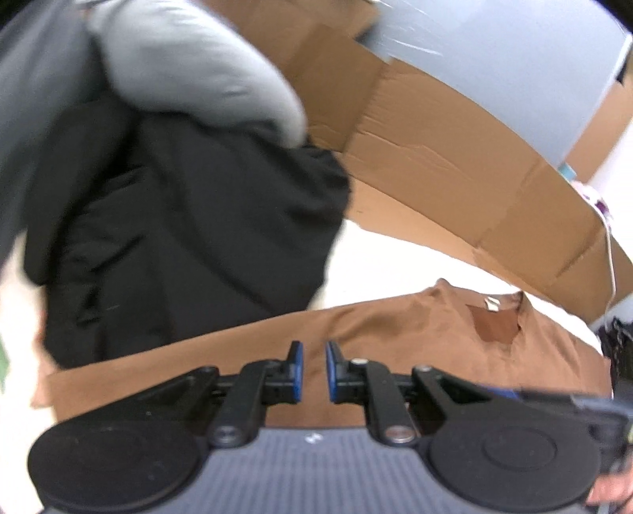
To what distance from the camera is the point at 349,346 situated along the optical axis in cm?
21.9

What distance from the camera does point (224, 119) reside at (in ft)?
0.589

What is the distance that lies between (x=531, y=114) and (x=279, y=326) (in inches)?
18.54

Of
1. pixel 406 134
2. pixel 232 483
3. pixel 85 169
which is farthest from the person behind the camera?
pixel 406 134

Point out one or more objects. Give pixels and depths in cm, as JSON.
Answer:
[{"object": "white sheet", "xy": [396, 261], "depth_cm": 31.6}, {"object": "brown T-shirt", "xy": [396, 336], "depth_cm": 24.7}, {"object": "black garment", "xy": [178, 245], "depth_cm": 15.8}, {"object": "grey padded jacket", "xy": [190, 79], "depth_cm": 14.9}]

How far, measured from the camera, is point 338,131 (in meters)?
0.410

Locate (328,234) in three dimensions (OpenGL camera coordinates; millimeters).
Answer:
(10, 34, -221)

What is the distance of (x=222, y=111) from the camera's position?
0.174 m

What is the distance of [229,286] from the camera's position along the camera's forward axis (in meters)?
0.168

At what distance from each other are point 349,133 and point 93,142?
0.364m

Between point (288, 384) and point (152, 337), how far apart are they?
11.0cm

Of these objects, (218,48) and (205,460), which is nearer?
(205,460)

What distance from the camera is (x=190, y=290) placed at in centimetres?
15.8

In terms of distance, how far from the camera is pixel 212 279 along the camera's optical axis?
0.164 meters

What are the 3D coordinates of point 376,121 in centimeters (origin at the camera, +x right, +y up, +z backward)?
(8.9, 23.5, -38.1)

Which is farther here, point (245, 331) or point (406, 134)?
point (406, 134)

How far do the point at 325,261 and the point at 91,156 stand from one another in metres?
0.188

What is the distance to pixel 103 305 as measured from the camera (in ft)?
0.459
